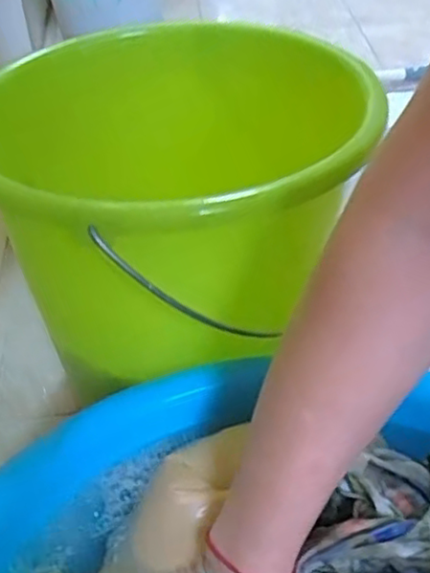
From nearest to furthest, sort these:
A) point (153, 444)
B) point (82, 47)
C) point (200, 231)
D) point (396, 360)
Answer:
point (396, 360) → point (200, 231) → point (153, 444) → point (82, 47)

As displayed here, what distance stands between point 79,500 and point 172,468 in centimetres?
6.7

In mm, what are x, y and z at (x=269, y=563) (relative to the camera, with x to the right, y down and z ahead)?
(29, 148, 351)

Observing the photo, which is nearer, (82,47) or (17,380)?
(82,47)

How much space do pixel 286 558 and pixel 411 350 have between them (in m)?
0.13

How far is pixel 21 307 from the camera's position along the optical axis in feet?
2.62

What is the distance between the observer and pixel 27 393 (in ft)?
2.25

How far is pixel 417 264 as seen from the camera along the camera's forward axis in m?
0.30

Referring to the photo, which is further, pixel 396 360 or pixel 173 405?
pixel 173 405

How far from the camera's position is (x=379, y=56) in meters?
1.27

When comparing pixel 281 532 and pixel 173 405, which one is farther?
pixel 173 405

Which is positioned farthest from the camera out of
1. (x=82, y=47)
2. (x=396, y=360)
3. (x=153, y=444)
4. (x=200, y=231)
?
(x=82, y=47)

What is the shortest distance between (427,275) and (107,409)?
246 millimetres

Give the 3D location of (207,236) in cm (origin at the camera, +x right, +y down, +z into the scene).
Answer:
(-0.5, -3.0, 41.7)

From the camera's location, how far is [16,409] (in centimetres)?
66.8

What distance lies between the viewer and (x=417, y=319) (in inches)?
12.26

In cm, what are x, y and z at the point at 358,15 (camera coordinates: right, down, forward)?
(27.4, -51.8, 134.1)

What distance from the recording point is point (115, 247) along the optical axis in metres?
0.41

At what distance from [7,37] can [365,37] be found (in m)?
0.73

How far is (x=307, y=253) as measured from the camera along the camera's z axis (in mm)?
458

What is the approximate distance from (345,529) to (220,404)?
140mm

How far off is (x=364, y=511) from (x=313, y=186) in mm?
198

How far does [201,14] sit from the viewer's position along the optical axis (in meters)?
1.40
